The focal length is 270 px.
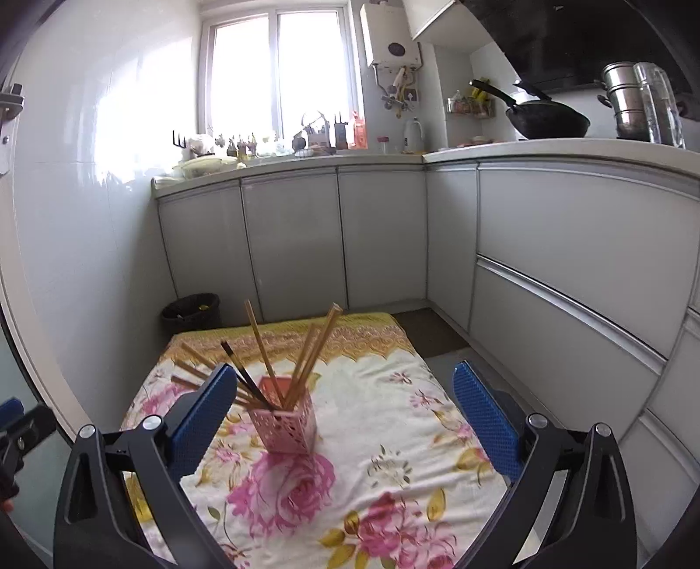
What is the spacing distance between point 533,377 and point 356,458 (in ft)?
2.01

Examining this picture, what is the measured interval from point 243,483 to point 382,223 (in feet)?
3.55

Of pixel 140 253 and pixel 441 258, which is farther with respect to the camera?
pixel 441 258

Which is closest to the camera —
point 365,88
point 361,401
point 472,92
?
point 361,401

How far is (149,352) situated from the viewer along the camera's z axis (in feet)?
2.56

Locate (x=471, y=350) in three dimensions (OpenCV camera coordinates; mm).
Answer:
(529, 253, 1020)

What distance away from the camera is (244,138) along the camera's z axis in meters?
1.43

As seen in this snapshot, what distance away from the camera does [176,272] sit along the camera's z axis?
41.47 inches

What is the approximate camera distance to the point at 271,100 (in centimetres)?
143.0

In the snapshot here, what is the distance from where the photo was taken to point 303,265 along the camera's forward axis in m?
1.16

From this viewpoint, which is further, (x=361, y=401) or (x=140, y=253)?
(x=140, y=253)

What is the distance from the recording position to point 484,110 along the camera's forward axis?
112.7 centimetres

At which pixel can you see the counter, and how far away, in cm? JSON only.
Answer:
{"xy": [546, 146], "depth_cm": 43.1}

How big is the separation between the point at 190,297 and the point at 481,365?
1.24 m

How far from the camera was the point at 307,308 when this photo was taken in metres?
1.24

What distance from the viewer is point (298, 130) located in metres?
1.51

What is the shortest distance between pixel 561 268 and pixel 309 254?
37.14 inches

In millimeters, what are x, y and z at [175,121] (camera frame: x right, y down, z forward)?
(-922, -916, 1040)
